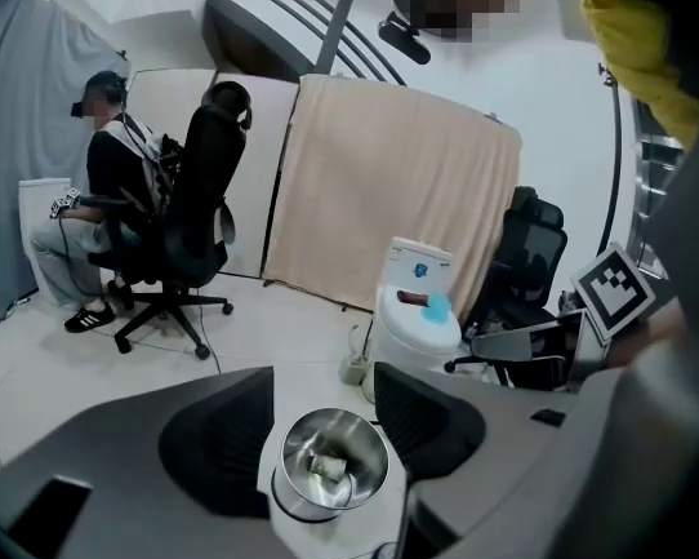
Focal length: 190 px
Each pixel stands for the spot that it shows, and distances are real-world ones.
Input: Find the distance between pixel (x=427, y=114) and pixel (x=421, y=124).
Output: 10.9 cm
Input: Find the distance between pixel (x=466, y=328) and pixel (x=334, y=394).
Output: 125.1 cm
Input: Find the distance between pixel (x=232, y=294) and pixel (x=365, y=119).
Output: 163.4 cm
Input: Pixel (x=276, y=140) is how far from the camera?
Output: 128.1 cm
